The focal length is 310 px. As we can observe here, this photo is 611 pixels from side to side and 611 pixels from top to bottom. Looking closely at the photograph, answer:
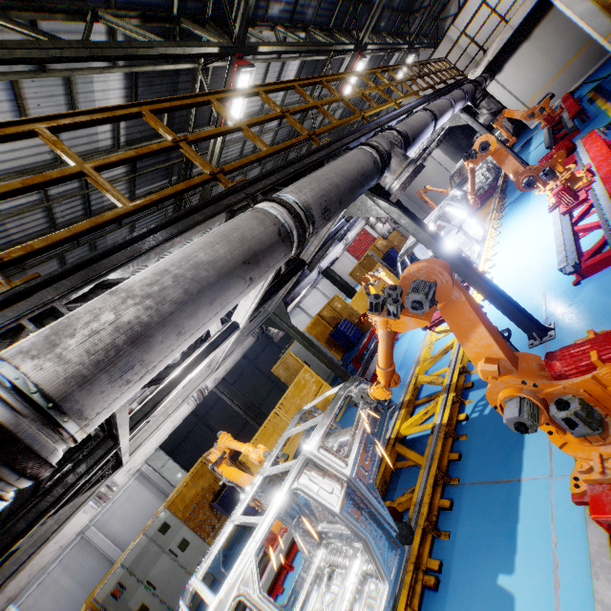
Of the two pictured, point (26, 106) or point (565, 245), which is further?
point (26, 106)

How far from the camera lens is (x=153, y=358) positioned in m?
1.49

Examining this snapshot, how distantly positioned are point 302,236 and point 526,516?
3.34 m

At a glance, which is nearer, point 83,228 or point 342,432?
point 83,228

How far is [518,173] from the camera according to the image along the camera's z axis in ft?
20.7

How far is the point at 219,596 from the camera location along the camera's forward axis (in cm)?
253

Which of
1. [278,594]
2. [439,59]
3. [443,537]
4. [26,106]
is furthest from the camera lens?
[439,59]

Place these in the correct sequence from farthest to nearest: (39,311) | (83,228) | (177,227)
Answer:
(177,227) → (83,228) → (39,311)

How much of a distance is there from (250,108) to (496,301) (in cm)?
1099

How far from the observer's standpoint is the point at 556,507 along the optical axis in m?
2.74

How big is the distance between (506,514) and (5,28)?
8.84 m

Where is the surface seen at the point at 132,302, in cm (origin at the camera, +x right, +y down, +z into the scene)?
(-84, -2, 148)

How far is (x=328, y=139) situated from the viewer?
14.6 ft

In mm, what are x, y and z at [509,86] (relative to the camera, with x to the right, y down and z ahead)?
(10529, -11318, 15781)

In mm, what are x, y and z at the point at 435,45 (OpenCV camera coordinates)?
(9131, -18229, 21406)

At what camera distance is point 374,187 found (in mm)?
4309

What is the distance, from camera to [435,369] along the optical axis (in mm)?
6297

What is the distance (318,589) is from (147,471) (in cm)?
2115

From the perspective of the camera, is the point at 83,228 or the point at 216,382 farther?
the point at 216,382

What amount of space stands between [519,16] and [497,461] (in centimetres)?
1672

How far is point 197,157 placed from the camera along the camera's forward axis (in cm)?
311

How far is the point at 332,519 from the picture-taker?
13.6ft

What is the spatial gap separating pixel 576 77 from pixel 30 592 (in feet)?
124
